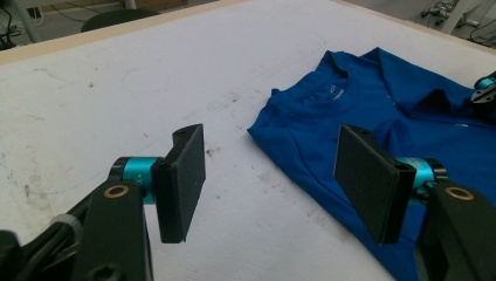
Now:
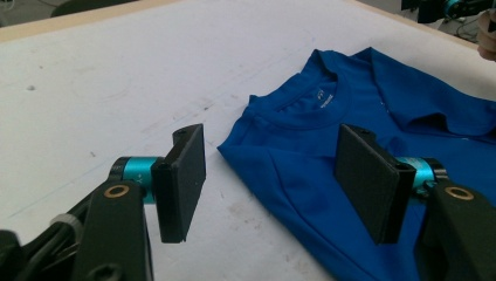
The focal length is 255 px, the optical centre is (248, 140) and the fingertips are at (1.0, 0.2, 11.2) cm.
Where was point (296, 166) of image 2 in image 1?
[313, 144]
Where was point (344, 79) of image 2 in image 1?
[354, 76]
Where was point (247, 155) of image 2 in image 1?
[272, 134]
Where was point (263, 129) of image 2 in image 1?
[285, 116]
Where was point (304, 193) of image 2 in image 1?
[321, 164]
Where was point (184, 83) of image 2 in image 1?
[214, 80]
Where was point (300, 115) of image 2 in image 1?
[315, 105]
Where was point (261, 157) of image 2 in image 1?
[284, 136]
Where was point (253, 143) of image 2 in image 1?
[277, 126]
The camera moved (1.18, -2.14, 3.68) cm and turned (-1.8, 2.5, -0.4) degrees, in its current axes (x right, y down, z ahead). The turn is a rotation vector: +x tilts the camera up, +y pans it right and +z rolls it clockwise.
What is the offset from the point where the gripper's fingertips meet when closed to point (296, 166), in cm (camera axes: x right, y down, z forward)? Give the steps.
Same point in image 1: (313, 144)
Lens distortion: small
With the camera's turn undone = (313, 144) rotated by (1.8, -2.5, 0.4) degrees = (301, 136)
Parallax in y = 136 - 166 = -30 px
Pixels from centre = 136 - 140 = -4 px
Depth = (focal length × move down - pixels from centre × move ahead) / parallax = (255 × (-2.14) - (-4) × 3.68) / (-30) = (-545.7 - (-14.72)) / (-30) = -530.98 / (-30) = 17.7 cm
Right of the camera = (x - centre x) × depth / focal length = (296 - 248) × 17.7 / 255 = 3.3 cm
Down from the camera = (y - centre y) × depth / focal length = (166 - 140) × 17.7 / 255 = 1.8 cm
From the fingertips = (right, down, depth) - fingertips = (3.3, 1.8, 17.7) - (1.0, 0.2, 11.2) = (2.3, 1.6, 6.5) cm
Would closing now pinch that exact spot? no
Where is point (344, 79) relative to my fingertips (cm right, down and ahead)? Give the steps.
Same point in image 1: (354, 76)
Lens distortion: small, but there's too little parallax to triangulate reliably
Depth ≈ 27.9 cm
Right of the camera ≈ 10.6 cm
Down from the camera ≈ -6.8 cm
From the fingertips = (right, down, depth) - fingertips = (10.6, -6.8, 27.9) - (1.0, 0.2, 11.2) = (9.6, -7.0, 16.7) cm
Would closing now pinch that exact spot? no
